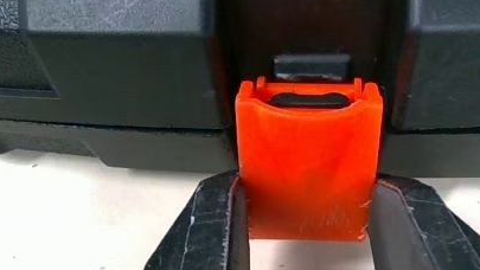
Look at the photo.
Edge to edge, the small orange latch located at (308,136) spans 2.9 centimetres.
The small orange latch located at (308,136) has a depth from the camera of 9.4 centimetres.
